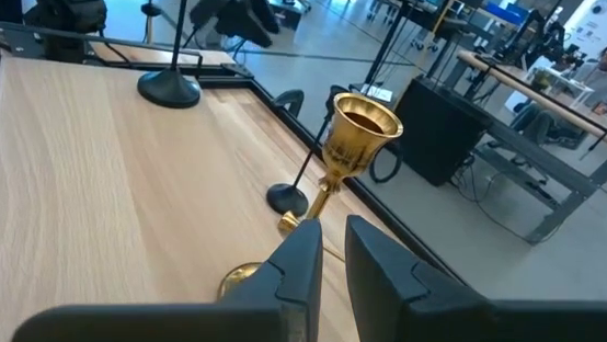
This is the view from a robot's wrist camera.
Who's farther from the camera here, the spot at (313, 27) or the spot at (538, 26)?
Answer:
The spot at (313, 27)
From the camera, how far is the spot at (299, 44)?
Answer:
415 centimeters
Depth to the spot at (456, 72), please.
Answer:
272 centimeters
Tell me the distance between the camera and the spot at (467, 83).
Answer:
294 centimeters
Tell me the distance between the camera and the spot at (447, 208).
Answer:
250 centimeters
